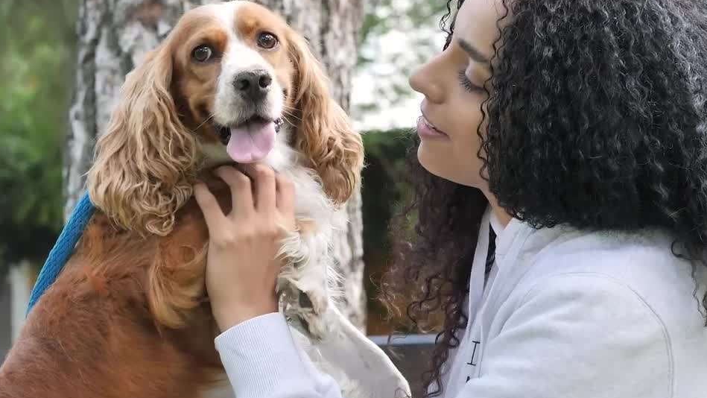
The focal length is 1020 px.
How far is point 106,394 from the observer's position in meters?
2.24

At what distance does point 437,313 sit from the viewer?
2635 mm

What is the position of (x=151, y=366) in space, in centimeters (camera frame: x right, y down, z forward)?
(-45, 37, 228)

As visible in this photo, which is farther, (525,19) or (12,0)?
(12,0)

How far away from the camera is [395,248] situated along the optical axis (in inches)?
114

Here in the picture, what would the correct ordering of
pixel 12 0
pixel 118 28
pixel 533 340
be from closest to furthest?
pixel 533 340
pixel 118 28
pixel 12 0

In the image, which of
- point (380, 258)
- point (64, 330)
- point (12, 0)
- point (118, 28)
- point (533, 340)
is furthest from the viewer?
point (380, 258)

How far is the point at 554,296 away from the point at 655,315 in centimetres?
16

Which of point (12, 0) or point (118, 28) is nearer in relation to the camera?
point (118, 28)

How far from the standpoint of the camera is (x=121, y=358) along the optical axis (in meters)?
2.25

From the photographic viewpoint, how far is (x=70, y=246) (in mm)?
2453

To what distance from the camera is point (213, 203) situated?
7.68ft

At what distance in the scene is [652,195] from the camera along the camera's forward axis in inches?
66.8

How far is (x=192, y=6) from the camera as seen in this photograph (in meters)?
2.80

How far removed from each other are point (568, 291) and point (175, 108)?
51.1 inches

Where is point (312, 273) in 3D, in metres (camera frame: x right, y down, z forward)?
(-0.10, 0.18, 2.50)

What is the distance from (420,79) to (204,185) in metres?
0.69

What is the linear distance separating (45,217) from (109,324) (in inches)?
485

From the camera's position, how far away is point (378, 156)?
34.2ft

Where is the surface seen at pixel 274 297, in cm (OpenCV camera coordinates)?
(-17, 21, 216)

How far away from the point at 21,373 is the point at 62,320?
139 millimetres

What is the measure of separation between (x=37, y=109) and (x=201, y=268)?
977 cm

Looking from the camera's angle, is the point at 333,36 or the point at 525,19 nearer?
the point at 525,19
